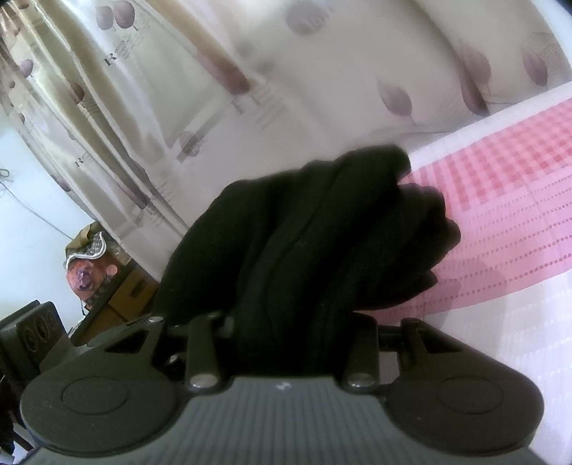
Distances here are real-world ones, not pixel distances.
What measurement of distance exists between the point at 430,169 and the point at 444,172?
37mm

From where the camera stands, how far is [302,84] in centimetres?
46.2

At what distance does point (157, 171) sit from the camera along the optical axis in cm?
69.9

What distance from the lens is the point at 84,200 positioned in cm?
93.6

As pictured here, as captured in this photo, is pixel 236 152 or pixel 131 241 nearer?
pixel 236 152

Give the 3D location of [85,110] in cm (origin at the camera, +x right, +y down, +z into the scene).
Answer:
(-67.3, -43.7, 63.0)

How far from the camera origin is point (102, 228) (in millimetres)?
1020

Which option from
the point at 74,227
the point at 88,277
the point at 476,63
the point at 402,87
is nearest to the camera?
the point at 476,63

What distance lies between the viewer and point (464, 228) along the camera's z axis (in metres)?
0.245

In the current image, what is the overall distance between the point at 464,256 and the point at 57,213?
5.737ft

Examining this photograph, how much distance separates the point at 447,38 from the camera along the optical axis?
282 millimetres

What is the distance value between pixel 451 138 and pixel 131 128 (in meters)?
0.797

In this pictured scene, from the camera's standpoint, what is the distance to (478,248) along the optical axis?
0.215m

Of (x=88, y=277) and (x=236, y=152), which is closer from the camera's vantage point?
(x=236, y=152)

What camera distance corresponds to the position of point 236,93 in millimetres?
451

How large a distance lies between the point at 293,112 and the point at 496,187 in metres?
0.407

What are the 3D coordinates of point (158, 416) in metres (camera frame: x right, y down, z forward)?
(-0.026, 0.036, 0.041)

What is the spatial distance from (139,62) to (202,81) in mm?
224

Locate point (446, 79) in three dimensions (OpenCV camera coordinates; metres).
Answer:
(0.292, -0.291, 0.351)

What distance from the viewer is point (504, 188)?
0.755 feet

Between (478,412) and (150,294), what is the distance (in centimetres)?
118.3

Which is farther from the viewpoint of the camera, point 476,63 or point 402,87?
point 402,87

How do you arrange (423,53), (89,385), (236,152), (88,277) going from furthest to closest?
(88,277), (236,152), (423,53), (89,385)
